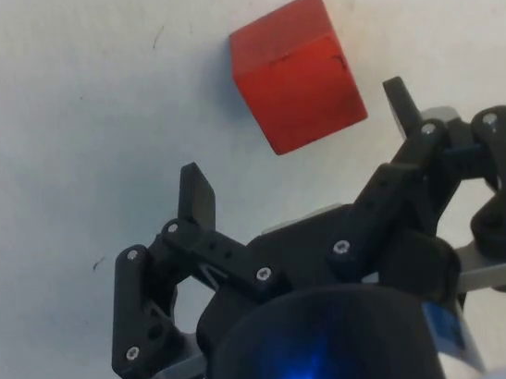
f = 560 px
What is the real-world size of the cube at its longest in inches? 2.7
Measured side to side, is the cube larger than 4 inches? nope
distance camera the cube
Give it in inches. 9.8
